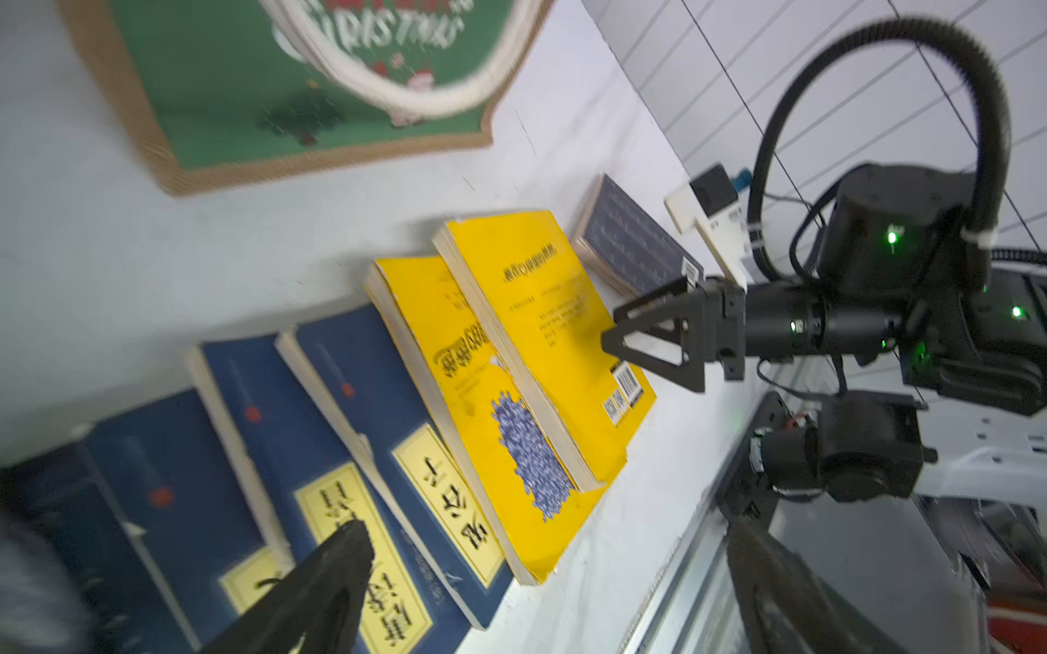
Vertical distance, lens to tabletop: 26.8 centimetres.
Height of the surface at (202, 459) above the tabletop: 4.4 centimetres.
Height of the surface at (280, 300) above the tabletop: 0.0 centimetres.
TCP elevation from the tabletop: 17.6 centimetres.
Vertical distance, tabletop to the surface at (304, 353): 5.0 centimetres.
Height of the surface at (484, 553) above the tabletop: 3.6 centimetres.
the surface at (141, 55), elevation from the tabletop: 9.3 centimetres.
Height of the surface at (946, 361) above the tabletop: 20.8 centimetres.
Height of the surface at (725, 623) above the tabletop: 0.0 centimetres.
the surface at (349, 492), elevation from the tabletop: 4.2 centimetres.
